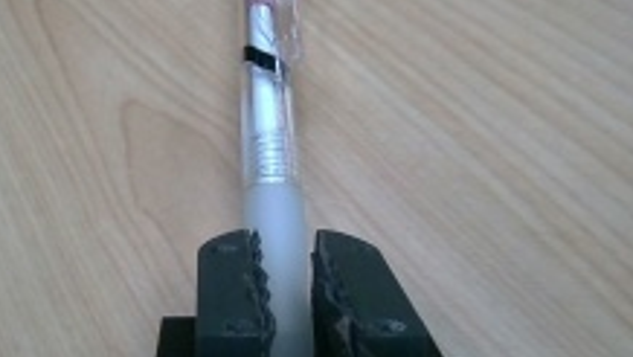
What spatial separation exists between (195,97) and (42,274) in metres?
0.058

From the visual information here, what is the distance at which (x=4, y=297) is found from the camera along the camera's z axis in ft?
0.392

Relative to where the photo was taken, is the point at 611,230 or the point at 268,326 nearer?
the point at 268,326

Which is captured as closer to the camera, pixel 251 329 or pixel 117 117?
pixel 251 329

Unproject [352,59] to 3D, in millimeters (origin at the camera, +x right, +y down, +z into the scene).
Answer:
(8, -29, 165)

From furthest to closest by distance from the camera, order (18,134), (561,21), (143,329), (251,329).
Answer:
(561,21) > (18,134) > (143,329) > (251,329)

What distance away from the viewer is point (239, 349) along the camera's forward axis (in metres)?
0.072

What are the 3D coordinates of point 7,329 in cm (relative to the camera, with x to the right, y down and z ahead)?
(-6.1, 2.9, 11.5)

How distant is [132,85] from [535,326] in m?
0.108

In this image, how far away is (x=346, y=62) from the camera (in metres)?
0.164

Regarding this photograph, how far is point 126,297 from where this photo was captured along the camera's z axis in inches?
4.73

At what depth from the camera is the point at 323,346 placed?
0.084 m

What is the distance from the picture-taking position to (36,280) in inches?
4.82

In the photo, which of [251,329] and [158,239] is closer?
[251,329]

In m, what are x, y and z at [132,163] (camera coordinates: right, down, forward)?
(-0.043, -0.003, 0.143)

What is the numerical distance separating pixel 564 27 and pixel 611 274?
72 mm

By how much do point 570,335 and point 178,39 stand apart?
0.388ft

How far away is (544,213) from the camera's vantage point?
13.4cm

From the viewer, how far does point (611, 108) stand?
0.504 feet

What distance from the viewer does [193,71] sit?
0.534ft

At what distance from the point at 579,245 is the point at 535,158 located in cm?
2.3

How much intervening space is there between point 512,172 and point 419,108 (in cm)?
2.6

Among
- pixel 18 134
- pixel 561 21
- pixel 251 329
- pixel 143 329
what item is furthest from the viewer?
pixel 561 21
